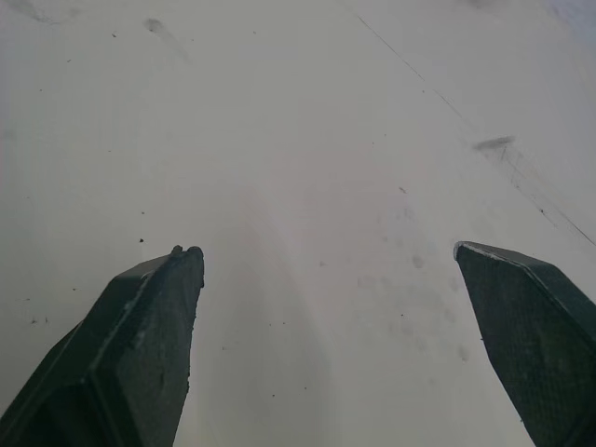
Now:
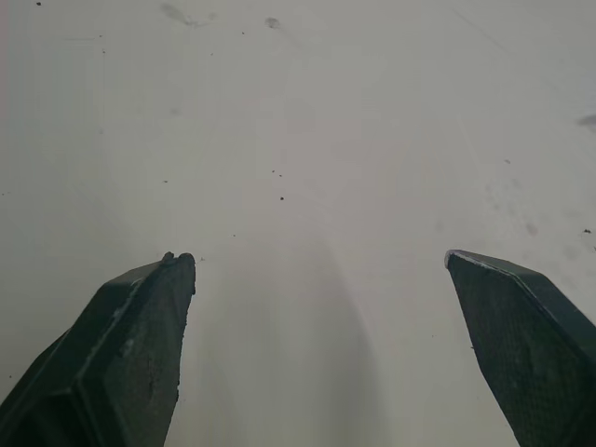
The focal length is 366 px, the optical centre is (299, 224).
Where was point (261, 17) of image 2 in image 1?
[138, 23]
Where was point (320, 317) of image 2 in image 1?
hidden
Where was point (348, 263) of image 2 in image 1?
[206, 317]
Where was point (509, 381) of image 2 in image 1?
on the gripper
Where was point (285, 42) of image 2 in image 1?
[164, 55]
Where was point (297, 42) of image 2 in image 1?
[179, 55]
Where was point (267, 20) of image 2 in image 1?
[145, 28]
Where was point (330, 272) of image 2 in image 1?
hidden
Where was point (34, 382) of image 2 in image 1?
on the gripper
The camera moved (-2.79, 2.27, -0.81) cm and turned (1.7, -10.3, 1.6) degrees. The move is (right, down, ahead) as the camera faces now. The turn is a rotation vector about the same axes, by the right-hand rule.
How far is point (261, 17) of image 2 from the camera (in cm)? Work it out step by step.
Same point in image 1: (138, 23)
Lens distortion: small
With the camera's turn undone = (138, 23) rotated by (-1.7, 10.3, -1.6) degrees = (208, 52)
Disparity in x = 208 - 261 = -53 px
Pixels from centre = 208 - 299 = -91 px
Depth = (focal length * move right - pixels from centre * move ahead) / disparity = (366 * (-2.79) - (-91) * (-0.81)) / (-53) = (-1021.14 - 73.71) / (-53) = -1094.85 / (-53) = 20.7 cm
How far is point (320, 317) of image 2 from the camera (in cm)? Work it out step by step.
Same point in image 1: hidden, so can't triangulate
Estimated depth ≈ 12.9 cm
